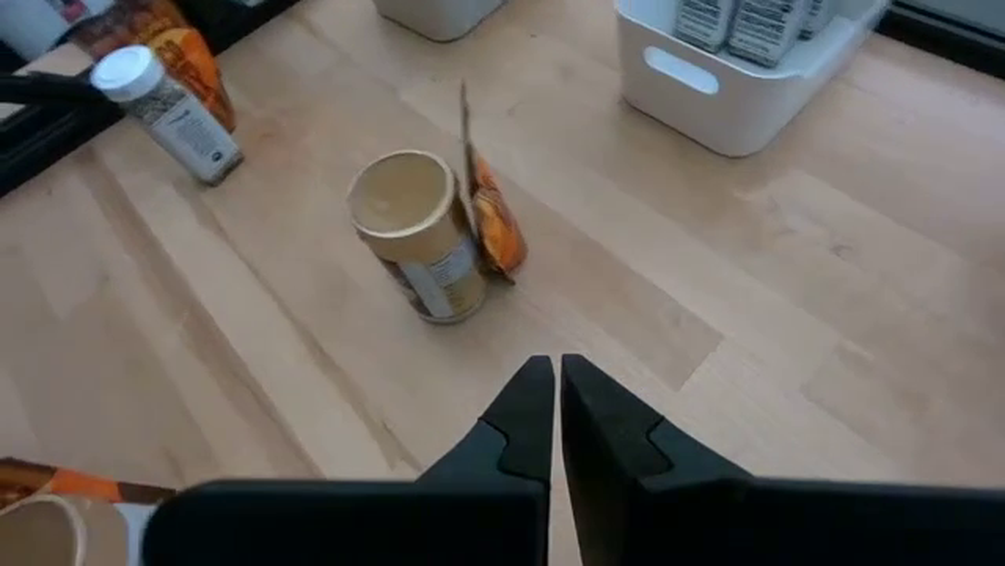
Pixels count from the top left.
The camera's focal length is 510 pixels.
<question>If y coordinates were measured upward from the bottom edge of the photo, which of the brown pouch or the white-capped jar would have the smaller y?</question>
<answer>The brown pouch.</answer>
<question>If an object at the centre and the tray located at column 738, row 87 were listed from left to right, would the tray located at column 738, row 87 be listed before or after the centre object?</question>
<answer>After.</answer>
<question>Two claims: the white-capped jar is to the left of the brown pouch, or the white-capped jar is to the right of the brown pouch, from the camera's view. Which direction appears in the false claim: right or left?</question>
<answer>Right.</answer>
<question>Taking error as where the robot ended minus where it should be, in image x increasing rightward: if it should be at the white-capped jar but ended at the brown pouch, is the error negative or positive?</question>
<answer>Positive.</answer>
